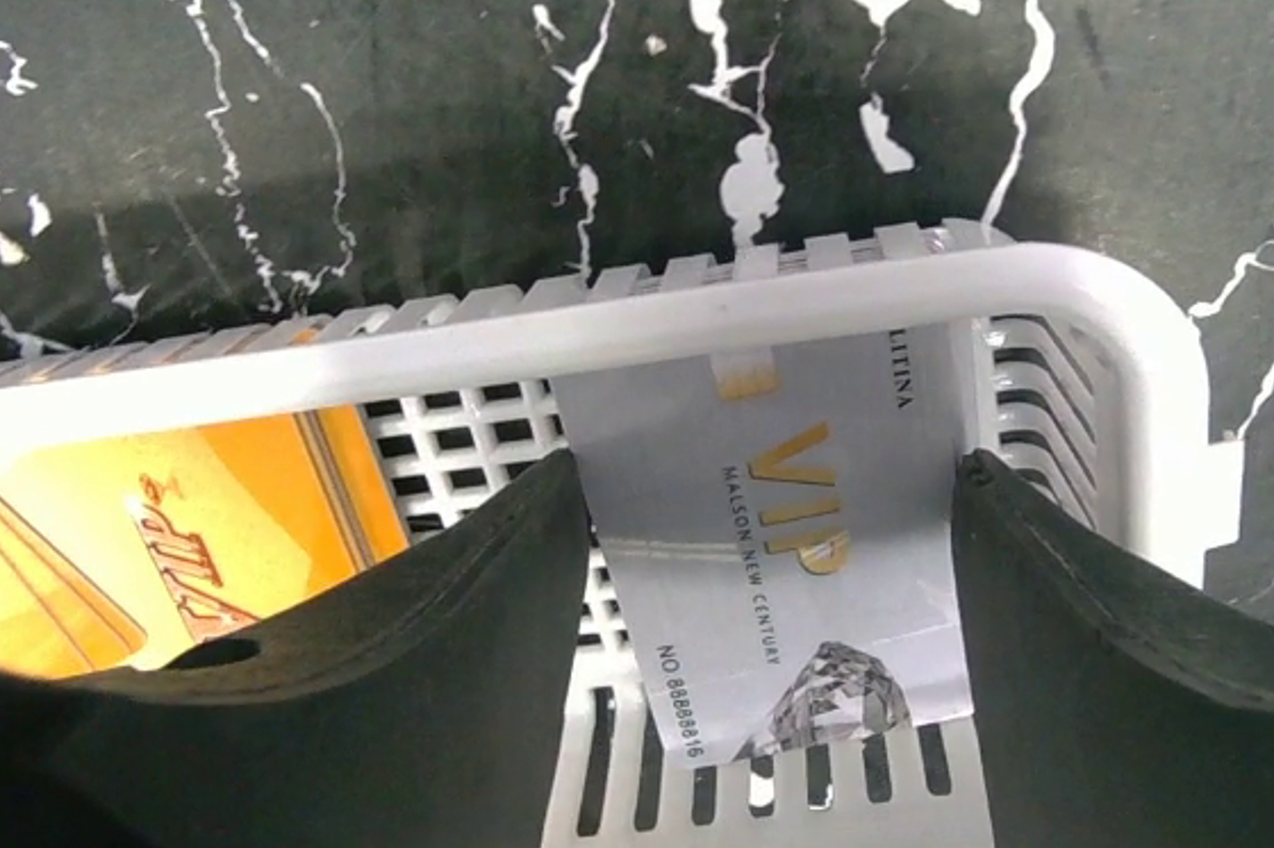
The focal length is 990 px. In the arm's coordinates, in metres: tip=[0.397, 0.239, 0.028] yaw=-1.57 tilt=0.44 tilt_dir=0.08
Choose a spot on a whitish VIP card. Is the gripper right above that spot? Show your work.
Whitish VIP card: at (763, 455)
Where the gripper would land: (769, 468)
Gap right in the picture ≈ 0.000 m
Gap up in the picture ≈ 0.008 m
Picture right, in the arm's axes = (cos(yaw), sin(yaw)) = (cos(-1.57), sin(-1.57)) = (0.001, -1.000)
Picture up, in the arm's axes = (-sin(yaw), cos(yaw)) = (1.000, 0.001)
Move = gap right * picture right + gap up * picture up = 0.000 * (0.001, -1.000) + 0.008 * (1.000, 0.001) = (0.008, 0.000) m
Goal = tip + move = (0.397, 0.239) + (0.008, 0.000) = (0.405, 0.239) m
Distance to move = sqrt(0.008^2 + 0.000^2) = 0.008 m
Lined up (within 0.02 m)? 0.008 < 0.02, so yes
